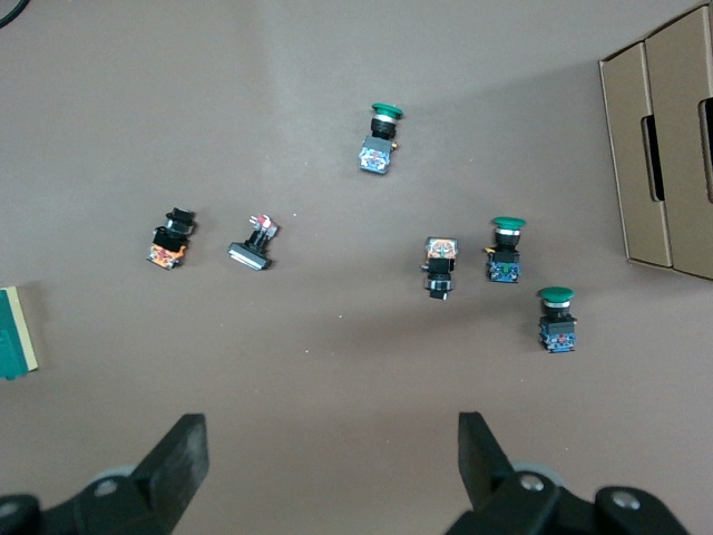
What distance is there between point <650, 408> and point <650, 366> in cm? They're about 6.0 cm apart.
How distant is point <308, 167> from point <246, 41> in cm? approx 16.8 cm
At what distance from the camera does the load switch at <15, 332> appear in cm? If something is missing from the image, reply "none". Depth: 58.6 cm.
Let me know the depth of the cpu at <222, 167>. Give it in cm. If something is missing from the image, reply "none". none
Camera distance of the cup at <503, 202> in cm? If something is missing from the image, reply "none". none
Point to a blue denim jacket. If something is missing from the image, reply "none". none
